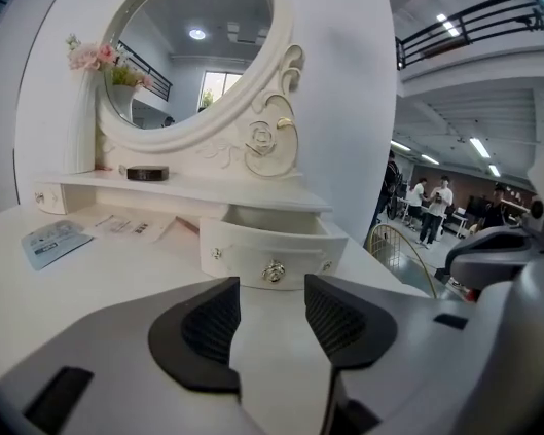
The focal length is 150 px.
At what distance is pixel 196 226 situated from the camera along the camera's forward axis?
282 millimetres

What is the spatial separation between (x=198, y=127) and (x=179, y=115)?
0.123 m

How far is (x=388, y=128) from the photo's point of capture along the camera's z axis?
0.357 metres

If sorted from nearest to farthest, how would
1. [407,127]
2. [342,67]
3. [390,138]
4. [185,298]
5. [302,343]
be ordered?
[185,298], [302,343], [342,67], [390,138], [407,127]

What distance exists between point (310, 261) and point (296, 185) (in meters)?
0.213

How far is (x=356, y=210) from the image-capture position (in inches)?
17.23

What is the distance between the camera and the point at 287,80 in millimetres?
256

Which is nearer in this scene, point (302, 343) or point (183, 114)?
point (302, 343)

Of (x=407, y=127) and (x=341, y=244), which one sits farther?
(x=407, y=127)

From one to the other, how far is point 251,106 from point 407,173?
5781 mm

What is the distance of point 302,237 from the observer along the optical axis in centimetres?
16.0

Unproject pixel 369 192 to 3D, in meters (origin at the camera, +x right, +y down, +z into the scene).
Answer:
(0.300, -0.073, 0.423)

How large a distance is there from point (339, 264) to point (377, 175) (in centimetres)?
33.7

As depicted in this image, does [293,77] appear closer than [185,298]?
No

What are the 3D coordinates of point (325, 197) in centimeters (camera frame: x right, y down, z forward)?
(14.6, -5.3, 40.7)

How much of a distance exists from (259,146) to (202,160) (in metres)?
0.127

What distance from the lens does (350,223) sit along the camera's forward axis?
45.0 cm

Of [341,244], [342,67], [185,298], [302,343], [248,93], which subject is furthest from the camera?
[342,67]

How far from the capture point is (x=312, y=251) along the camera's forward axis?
0.166m

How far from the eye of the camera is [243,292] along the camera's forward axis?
0.555 ft

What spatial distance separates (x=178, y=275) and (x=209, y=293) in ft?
0.420

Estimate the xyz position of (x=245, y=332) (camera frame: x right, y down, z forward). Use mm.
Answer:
(-25, 107, 126)

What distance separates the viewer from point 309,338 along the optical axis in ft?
0.413
